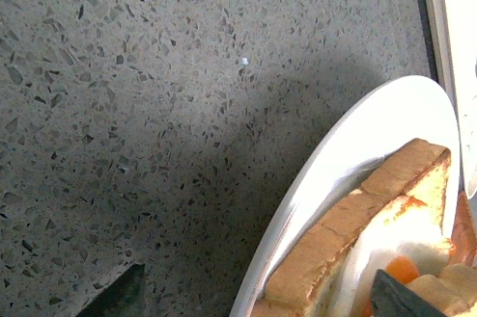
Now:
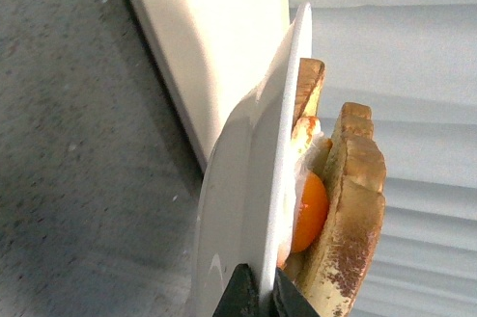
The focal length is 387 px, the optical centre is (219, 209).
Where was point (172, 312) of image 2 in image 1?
hidden
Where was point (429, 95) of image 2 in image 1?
out of view
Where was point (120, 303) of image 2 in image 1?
hidden
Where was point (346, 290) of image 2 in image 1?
moved
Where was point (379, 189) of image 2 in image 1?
moved
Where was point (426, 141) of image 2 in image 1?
out of view
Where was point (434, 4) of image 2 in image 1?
out of view
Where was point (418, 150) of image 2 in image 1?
out of view
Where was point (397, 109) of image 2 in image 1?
out of view
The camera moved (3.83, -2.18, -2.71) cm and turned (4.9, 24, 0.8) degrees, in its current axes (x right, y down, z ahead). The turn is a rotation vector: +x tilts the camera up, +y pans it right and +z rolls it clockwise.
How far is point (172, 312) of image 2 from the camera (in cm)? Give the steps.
Same point in image 1: hidden, so can't triangulate
Depth ≈ 32.4 cm
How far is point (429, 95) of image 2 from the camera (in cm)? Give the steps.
Same point in image 1: out of view, so can't triangulate
Depth ≈ 49.3 cm
